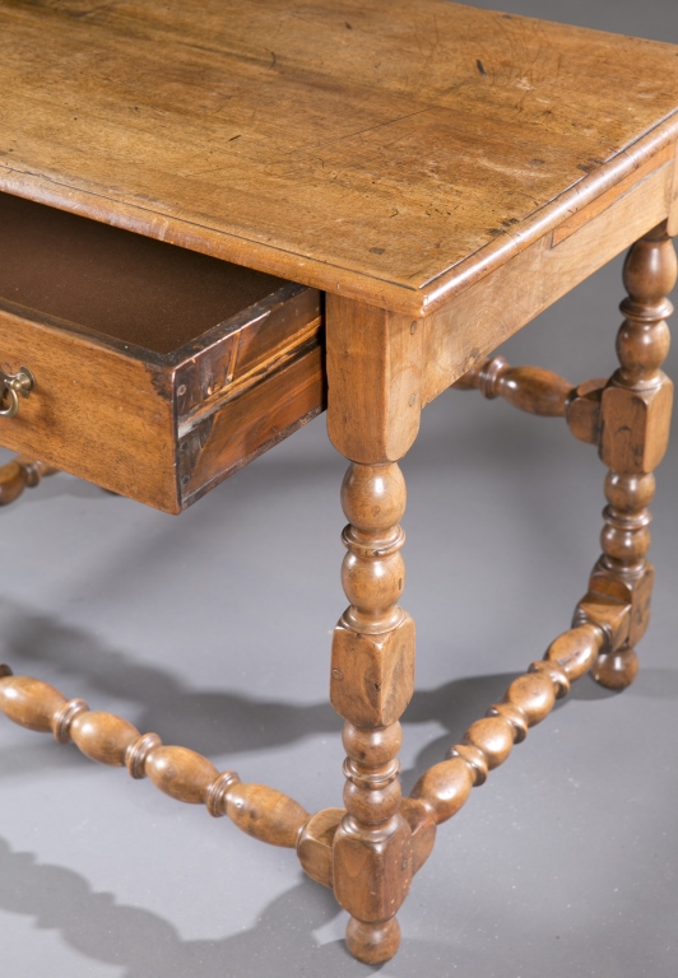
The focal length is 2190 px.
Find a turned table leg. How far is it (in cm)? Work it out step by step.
Pixel: (372, 611)
Endpoints: (372, 311), (372, 963)
Size in pixels = 963 - 311 = 652 px
Actual size: about 61.7 cm
Distance from the camera = focal length * actual size / size in pixels = 2190 * 61.7 / 652 = 207.2 cm
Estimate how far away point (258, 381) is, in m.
1.895
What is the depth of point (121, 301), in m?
1.982
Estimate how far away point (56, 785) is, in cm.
250.0
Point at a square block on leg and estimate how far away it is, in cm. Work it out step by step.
Pixel: (372, 674)
Endpoints: (358, 726), (404, 614)
Size in pixels = sqrt((404 - 358)^2 + (726 - 614)^2) = 121 px
Actual size: about 11.6 cm
Distance from the camera = focal length * actual size / size in pixels = 2190 * 11.6 / 121 = 210.0 cm
